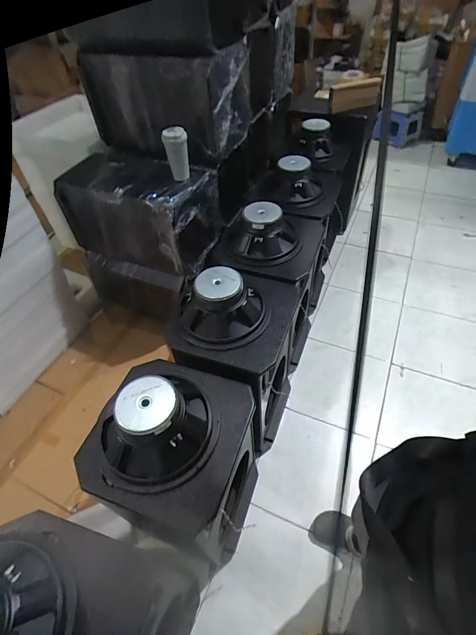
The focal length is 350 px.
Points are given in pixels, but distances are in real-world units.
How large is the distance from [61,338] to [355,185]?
82.60 inches

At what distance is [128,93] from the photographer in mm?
1301

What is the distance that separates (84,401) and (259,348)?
2.991 ft

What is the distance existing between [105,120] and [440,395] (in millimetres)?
1809

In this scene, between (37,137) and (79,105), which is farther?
(37,137)

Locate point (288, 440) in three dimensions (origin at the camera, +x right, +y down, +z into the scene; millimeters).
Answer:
(200, 486, 1363)

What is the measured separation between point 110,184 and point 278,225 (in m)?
0.650

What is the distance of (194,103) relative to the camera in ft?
3.966

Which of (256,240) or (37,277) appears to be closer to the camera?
(256,240)

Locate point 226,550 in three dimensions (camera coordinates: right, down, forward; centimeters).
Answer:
(-3.8, 74.5, 110.4)

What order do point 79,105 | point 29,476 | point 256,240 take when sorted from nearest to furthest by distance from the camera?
point 256,240 → point 29,476 → point 79,105

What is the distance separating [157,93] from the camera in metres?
1.244

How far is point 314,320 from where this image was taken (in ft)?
5.644

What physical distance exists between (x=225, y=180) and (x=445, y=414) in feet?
4.474

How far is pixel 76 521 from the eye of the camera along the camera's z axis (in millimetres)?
1128

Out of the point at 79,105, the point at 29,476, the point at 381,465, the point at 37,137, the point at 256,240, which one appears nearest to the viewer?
the point at 381,465

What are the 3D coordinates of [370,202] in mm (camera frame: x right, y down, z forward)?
(1016, -883, 2651)

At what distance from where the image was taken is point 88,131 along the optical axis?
1477 mm

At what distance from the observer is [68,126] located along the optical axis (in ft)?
4.976

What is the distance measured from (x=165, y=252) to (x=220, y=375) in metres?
0.664

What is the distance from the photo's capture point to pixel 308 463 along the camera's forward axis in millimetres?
1308

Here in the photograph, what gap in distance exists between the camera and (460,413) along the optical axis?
1.398 m

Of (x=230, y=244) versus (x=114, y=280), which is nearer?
(x=230, y=244)
